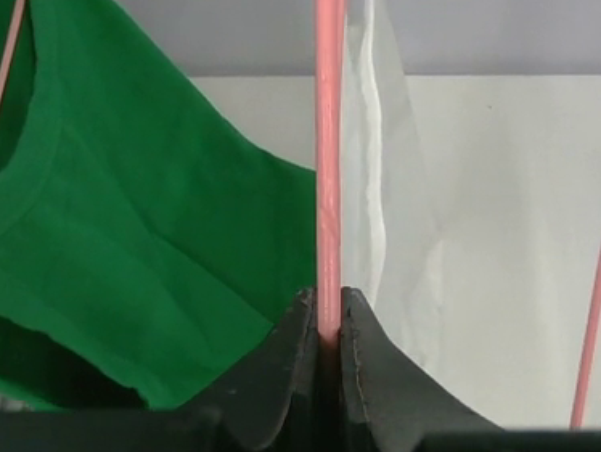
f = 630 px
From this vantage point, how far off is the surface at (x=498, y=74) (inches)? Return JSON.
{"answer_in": 28.4}
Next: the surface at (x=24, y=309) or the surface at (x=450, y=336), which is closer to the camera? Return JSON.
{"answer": "surface at (x=24, y=309)"}
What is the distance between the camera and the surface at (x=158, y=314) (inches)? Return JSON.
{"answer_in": 16.8}
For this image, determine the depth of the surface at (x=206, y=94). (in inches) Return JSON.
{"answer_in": 29.2}
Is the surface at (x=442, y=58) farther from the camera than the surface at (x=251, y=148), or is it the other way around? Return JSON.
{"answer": "surface at (x=442, y=58)"}
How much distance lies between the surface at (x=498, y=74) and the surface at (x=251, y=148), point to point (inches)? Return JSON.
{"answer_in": 12.6}
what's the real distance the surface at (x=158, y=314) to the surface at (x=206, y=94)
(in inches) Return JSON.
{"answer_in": 15.0}
